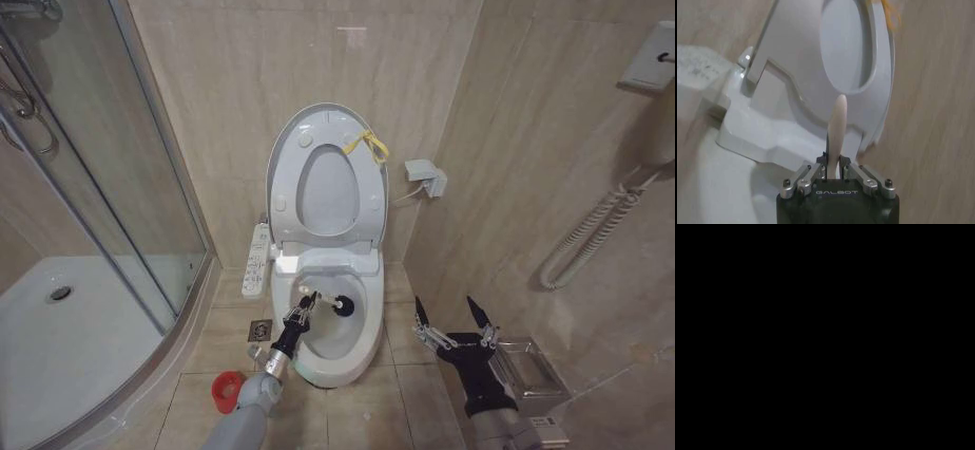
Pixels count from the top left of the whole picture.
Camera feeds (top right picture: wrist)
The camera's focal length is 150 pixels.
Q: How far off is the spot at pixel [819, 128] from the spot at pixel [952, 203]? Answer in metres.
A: 0.490
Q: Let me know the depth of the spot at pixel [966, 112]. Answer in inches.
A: 21.5
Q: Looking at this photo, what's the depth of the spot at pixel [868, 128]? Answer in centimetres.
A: 46.1
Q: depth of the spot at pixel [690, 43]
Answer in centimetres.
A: 50.8
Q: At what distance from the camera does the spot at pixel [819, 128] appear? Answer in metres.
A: 0.407
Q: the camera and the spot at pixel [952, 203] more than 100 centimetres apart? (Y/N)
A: N
